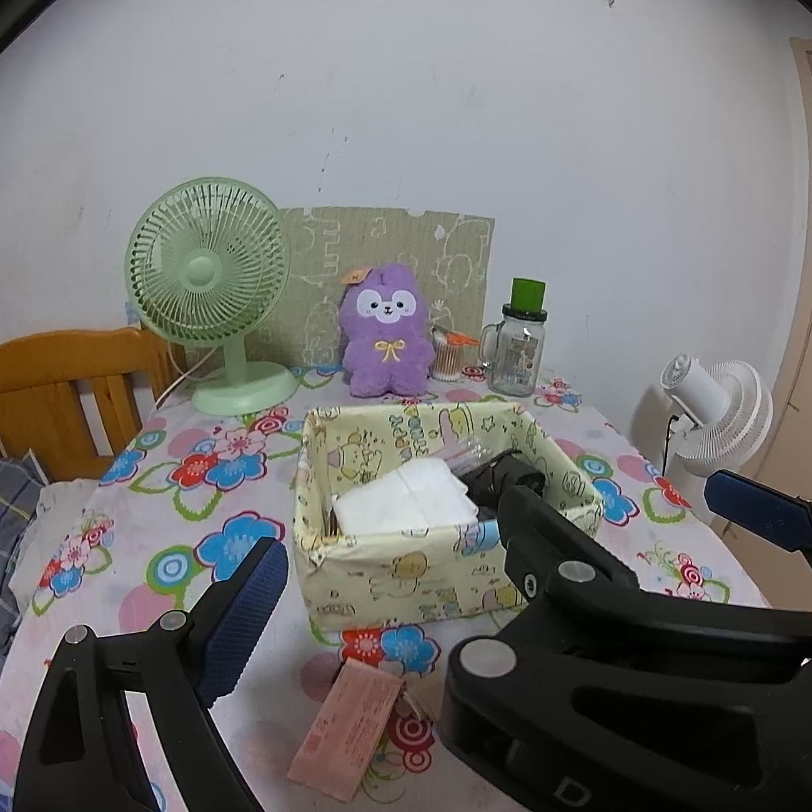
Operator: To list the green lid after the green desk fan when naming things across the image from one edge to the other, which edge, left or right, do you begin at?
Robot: left
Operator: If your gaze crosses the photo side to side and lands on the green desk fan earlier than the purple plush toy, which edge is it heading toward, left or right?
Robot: right
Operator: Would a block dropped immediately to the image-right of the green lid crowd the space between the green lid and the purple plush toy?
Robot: no
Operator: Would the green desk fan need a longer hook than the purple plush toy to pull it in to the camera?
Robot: no
